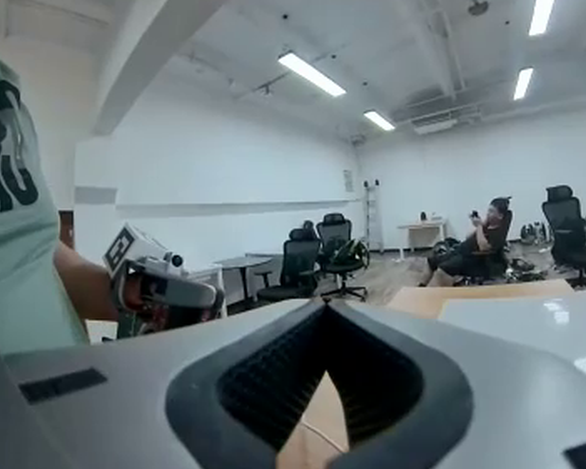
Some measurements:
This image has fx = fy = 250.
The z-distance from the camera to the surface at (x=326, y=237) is 366 cm.
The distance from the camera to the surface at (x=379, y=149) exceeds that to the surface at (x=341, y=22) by 348 cm.
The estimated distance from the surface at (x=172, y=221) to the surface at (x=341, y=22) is 321 cm.
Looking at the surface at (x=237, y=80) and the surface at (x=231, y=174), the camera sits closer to the surface at (x=237, y=80).
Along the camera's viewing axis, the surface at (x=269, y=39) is 248 cm out.
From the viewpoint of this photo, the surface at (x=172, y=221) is 300 cm away.
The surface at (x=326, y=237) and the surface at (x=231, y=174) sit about 167 cm from each other.
